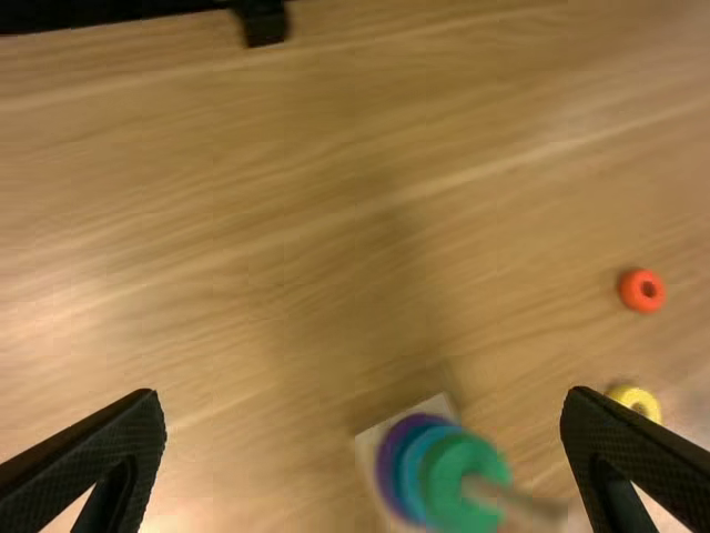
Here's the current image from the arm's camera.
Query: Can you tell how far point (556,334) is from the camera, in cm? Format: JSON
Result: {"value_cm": 40.8}
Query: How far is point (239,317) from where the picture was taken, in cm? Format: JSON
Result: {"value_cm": 34.3}
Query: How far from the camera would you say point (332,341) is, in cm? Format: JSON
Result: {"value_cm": 35.6}
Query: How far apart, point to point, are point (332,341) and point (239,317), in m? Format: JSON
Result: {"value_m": 0.077}
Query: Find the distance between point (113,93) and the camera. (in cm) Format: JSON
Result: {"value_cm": 36.9}
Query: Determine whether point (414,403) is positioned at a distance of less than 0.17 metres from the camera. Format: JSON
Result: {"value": false}
